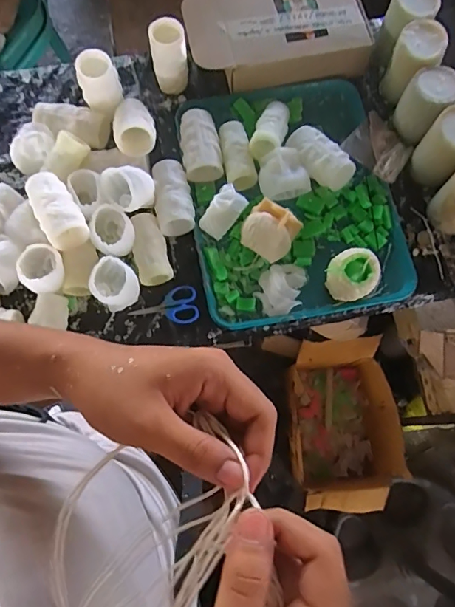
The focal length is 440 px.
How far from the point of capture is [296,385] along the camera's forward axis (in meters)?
1.213

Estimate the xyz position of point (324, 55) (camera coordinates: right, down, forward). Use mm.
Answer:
(173, -442, 799)

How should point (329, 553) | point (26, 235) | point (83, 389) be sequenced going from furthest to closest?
point (26, 235) > point (83, 389) > point (329, 553)

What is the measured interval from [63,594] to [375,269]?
1.808 feet

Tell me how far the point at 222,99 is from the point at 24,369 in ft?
2.269

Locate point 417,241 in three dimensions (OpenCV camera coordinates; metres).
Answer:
(0.323, -0.106, 0.751)

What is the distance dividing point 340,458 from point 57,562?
3.700 ft

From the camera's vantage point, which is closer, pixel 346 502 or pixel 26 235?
pixel 26 235

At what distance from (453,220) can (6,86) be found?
82.2 cm

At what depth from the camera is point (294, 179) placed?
729 millimetres

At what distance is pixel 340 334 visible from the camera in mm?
1085

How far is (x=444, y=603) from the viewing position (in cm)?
111.8

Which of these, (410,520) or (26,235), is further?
(410,520)

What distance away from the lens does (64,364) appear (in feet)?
0.902

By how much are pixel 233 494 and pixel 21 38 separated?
137.3 centimetres

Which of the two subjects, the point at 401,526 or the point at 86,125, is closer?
the point at 86,125

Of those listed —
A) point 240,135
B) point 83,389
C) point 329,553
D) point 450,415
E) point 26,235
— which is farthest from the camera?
point 450,415

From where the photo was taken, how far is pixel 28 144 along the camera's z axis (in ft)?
2.432

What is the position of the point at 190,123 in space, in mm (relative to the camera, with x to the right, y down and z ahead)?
(-62, -306, 763)

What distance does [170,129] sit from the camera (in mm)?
822

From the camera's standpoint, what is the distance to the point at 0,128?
2.674 ft

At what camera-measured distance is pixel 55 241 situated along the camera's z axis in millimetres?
690

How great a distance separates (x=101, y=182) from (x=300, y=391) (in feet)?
2.536
